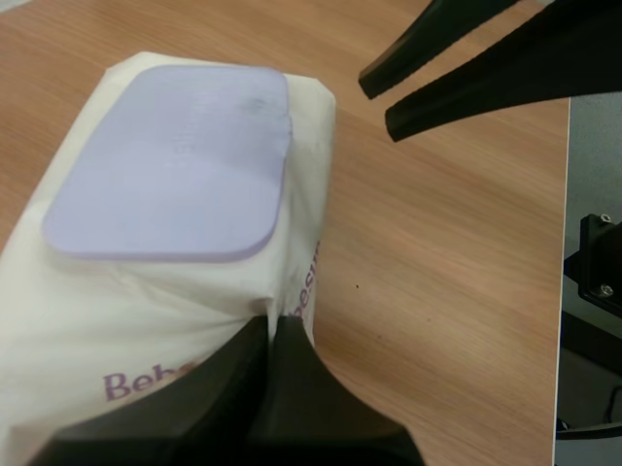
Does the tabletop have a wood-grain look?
Yes, the tabletop has a wood-grain look.
Could you check if point (x=440, y=120) is closer to the camera than 20 cm? Yes or no?
yes
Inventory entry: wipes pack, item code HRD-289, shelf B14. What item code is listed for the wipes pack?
HRD-289
Need depth of the pack at pixel (x=147, y=301) from the camera. Reply in plain English.
Estimated at 10.9 cm.
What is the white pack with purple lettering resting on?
The white pack is resting on the table.
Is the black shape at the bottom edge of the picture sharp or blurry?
The black shape at the bottom edge looks blurry.
From this vantage point, how far off is the lid at pixel (x=170, y=161)? Reply in plain English.
The depth is 12.6 cm.
